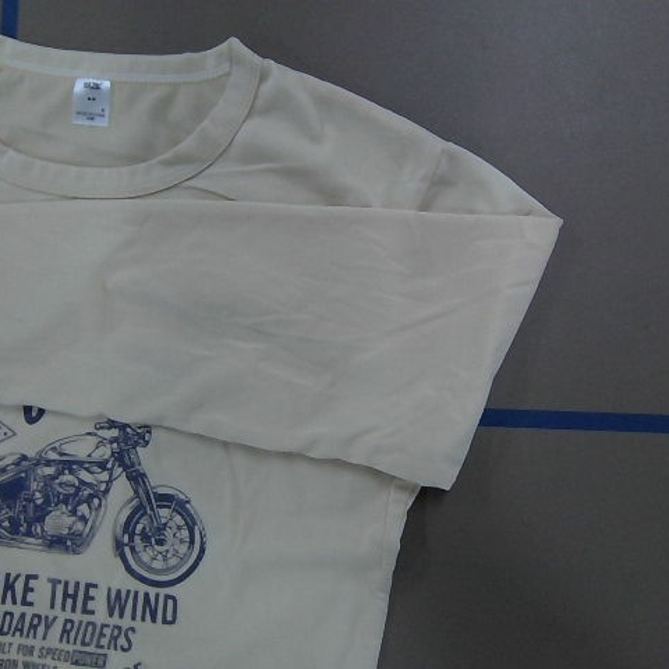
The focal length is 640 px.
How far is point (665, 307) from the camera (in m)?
0.35
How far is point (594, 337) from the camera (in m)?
0.35
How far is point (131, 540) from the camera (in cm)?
35.5
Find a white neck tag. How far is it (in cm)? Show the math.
Location: (92, 98)
Edge pixels: (91, 78), (91, 124)
Size in pixels = 124 - 78 = 46 px
Physical size ~ 2.6 cm
Depth = focal length * physical size / size in pixels = 640 * 2.6 / 46 = 36.2 cm
